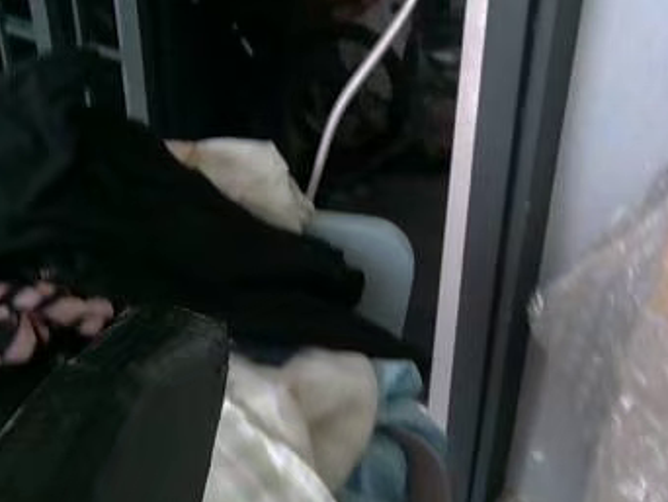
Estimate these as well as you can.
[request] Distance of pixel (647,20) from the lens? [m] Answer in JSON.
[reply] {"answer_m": 0.756}
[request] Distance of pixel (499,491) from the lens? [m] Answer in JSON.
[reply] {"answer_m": 1.051}
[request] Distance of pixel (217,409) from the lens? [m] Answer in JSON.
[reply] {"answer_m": 0.105}
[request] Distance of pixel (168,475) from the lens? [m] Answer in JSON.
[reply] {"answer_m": 0.084}
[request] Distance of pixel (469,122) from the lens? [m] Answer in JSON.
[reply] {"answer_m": 1.037}
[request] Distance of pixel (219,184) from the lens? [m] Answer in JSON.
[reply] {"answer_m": 0.585}
